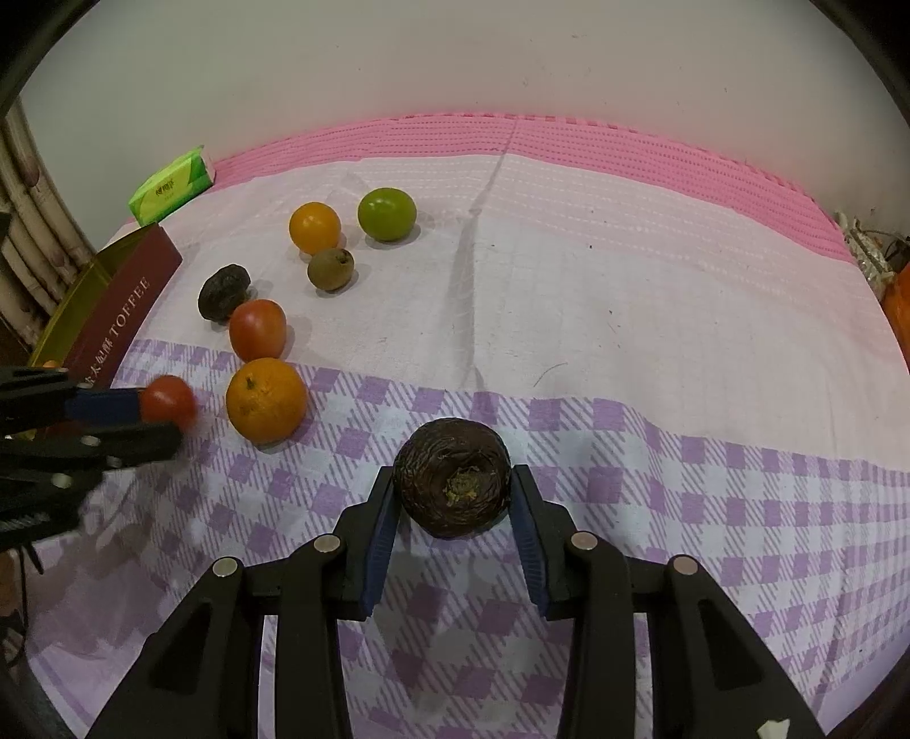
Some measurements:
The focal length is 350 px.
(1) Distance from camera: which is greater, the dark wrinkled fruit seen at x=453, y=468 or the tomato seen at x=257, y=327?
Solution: The tomato is the farther one.
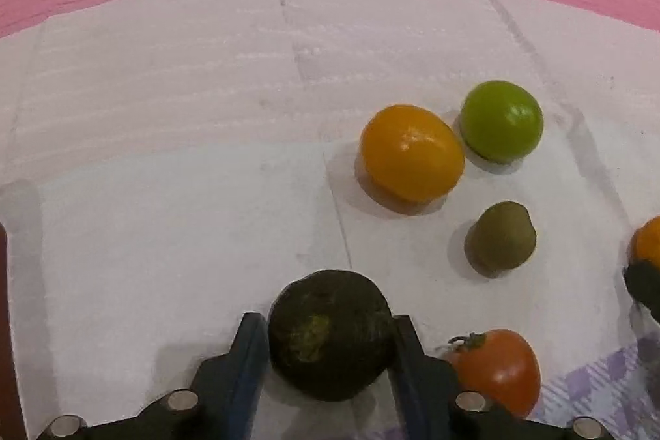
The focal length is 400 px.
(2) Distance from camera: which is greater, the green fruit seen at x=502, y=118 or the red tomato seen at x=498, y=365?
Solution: The green fruit is the farther one.
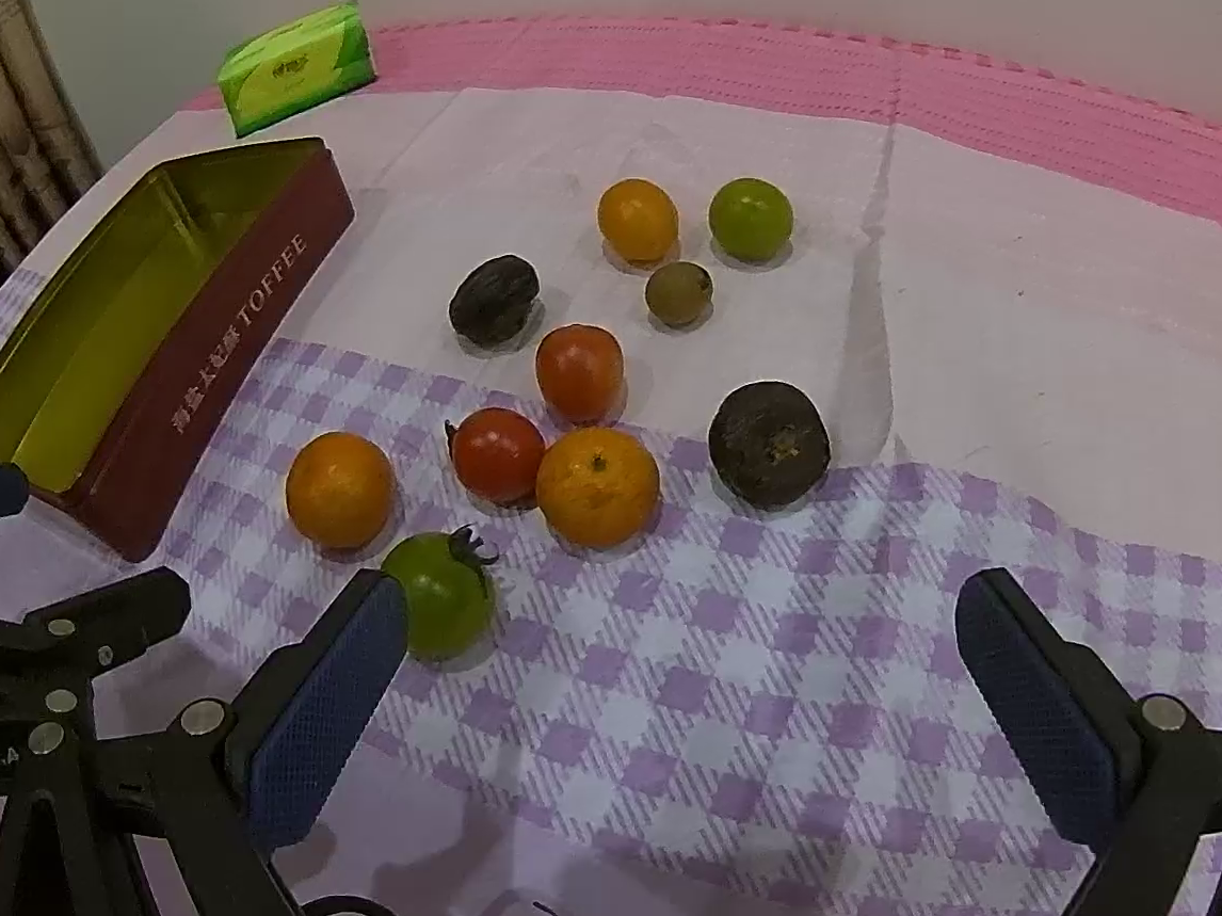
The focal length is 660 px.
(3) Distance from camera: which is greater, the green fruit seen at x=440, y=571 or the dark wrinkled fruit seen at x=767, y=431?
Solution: The dark wrinkled fruit is the farther one.
